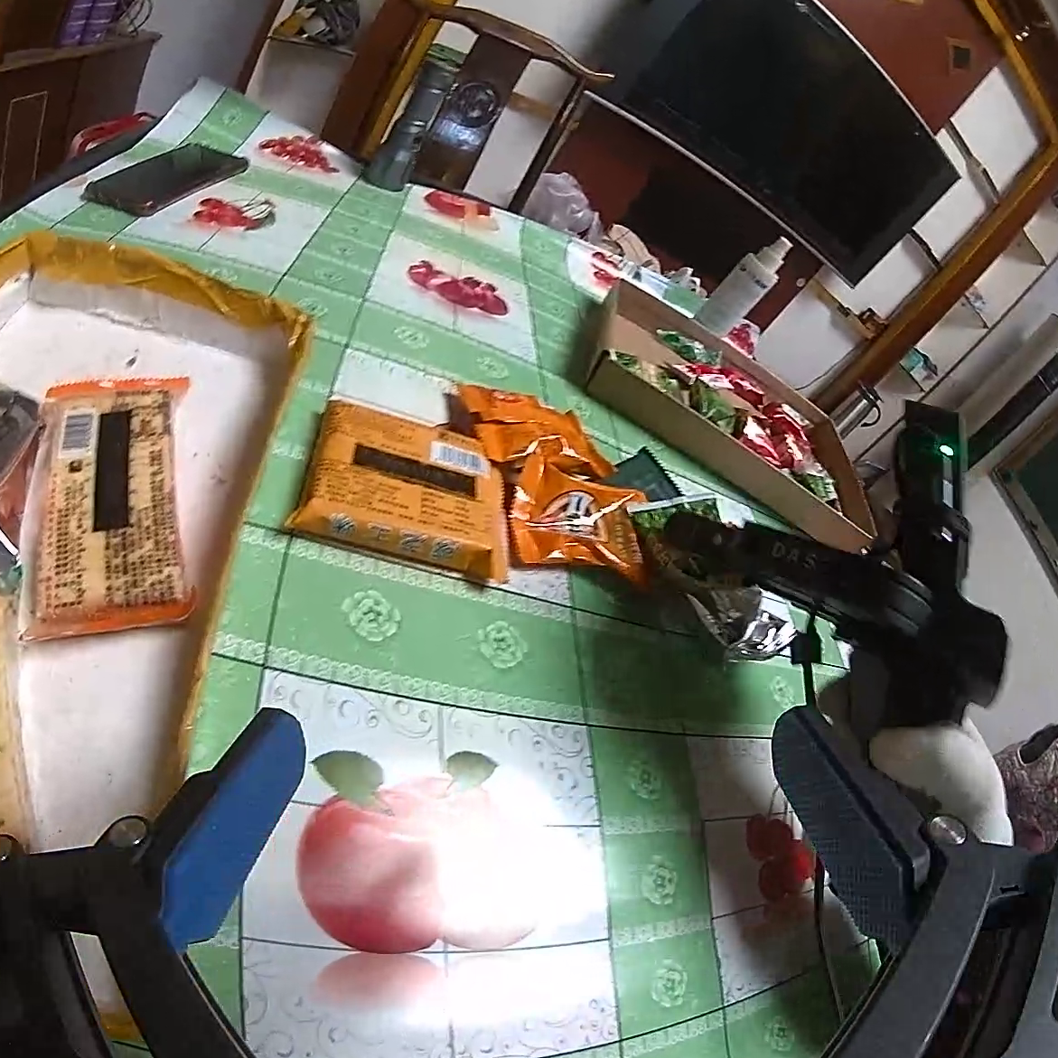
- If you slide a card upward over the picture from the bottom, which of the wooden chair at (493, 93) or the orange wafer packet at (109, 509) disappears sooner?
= the orange wafer packet
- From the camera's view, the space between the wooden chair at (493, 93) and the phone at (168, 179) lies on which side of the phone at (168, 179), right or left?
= right
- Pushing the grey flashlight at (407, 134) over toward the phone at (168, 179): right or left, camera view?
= left
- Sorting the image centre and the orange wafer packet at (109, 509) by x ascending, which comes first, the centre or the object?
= the object
